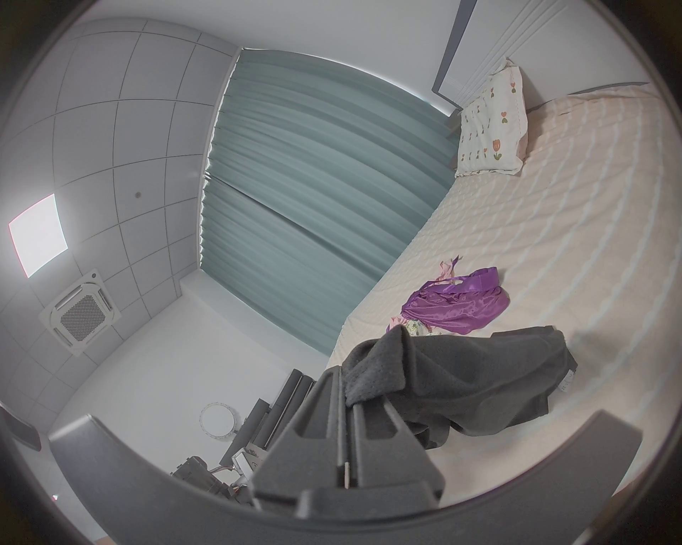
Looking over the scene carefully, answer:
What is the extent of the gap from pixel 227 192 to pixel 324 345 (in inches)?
99.84

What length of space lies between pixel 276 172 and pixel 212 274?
7.208 ft

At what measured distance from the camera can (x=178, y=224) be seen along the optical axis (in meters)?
1.959

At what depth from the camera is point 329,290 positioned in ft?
7.172

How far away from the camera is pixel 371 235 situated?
1729mm

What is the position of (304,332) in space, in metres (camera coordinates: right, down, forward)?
(-0.548, 0.926, 2.729)

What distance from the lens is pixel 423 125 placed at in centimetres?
116.6

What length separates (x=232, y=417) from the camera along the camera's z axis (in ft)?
6.191

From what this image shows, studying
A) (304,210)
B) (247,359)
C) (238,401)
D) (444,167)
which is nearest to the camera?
(444,167)

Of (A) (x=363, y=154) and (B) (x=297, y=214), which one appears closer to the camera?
(A) (x=363, y=154)

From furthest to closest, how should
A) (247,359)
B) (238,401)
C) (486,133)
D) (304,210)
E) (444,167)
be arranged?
(247,359) > (238,401) > (304,210) > (444,167) > (486,133)

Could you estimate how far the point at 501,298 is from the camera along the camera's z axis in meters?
0.312

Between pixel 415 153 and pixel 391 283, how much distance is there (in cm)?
109.8

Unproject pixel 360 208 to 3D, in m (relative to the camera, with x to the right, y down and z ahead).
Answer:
(0.189, -0.589, 1.638)

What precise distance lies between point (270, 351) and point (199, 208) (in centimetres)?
234.6

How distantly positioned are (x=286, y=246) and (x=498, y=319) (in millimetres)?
2045

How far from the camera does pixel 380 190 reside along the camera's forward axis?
1514mm

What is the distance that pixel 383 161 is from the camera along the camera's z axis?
4.565 ft

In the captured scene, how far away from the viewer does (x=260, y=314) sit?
2.852 meters

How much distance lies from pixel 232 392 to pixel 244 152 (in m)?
3.105

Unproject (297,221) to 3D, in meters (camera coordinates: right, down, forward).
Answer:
(-0.447, -0.543, 1.877)

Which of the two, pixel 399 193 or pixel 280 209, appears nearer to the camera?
pixel 399 193
